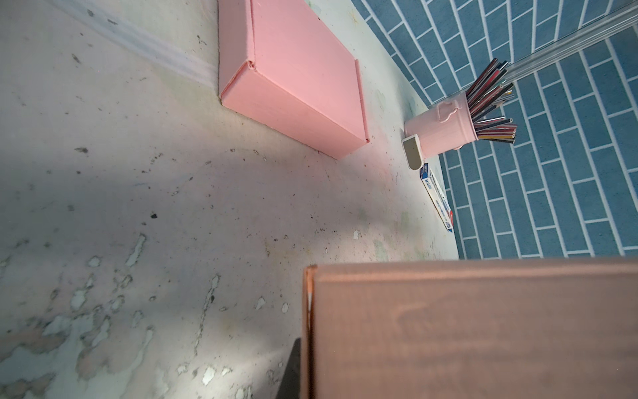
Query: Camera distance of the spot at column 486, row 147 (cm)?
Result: Around 68.2 centimetres
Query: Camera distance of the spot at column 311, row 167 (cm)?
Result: Around 23.4 centimetres
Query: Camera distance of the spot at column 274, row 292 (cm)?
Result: Around 17.4 centimetres
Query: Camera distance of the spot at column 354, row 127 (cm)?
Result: Around 23.0 centimetres
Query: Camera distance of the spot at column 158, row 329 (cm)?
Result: Around 11.8 centimetres
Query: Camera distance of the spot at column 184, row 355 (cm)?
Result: Around 12.4 centimetres
